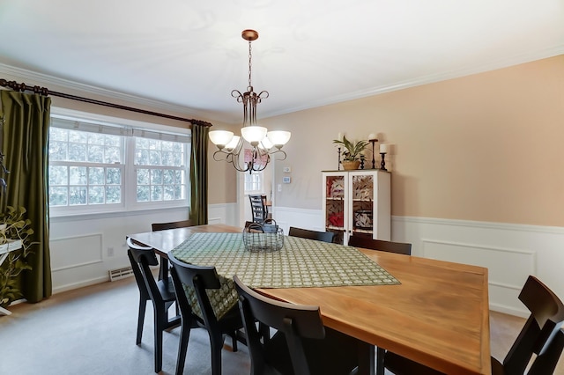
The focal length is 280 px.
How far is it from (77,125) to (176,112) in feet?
4.22

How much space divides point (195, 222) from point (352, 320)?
3581mm

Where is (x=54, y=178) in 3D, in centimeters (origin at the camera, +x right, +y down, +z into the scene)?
(-256, -10, 313)

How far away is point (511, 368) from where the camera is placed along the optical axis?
113cm

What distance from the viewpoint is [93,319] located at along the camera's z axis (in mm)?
2508

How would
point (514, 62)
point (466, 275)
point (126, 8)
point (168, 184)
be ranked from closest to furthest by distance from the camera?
1. point (466, 275)
2. point (126, 8)
3. point (514, 62)
4. point (168, 184)

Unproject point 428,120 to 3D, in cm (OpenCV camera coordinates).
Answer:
(157, -72, 299)

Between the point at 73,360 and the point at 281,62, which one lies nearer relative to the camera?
the point at 73,360

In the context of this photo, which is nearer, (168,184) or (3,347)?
(3,347)

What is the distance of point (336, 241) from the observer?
3.35 metres

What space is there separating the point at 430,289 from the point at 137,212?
3.61 m

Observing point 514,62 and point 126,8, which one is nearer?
point 126,8

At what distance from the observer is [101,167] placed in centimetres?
348

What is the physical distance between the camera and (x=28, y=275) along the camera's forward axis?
283 cm

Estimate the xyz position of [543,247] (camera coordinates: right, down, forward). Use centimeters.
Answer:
(229, 53, 244)

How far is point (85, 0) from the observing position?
67.1 inches

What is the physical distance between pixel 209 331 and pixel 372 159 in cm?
262

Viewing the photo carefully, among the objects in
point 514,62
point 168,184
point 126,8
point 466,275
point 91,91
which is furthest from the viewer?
point 168,184

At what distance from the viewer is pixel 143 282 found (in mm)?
2002

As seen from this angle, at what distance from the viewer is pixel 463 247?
281cm

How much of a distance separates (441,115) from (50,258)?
14.5ft

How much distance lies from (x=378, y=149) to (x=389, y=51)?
121 centimetres

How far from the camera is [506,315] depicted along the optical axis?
2.59 metres
